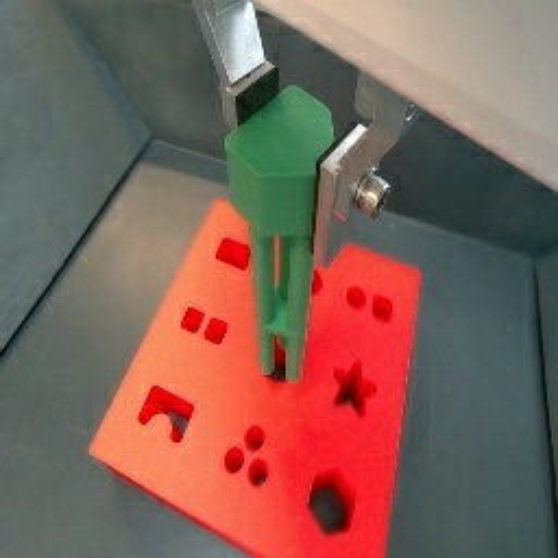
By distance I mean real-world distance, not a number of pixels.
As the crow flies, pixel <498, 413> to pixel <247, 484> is 24.7 centimeters.
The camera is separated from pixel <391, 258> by 40.8 centimeters.
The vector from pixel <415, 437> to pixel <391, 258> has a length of 15.9 centimeters.
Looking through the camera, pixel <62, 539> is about 28.2 centimeters away.
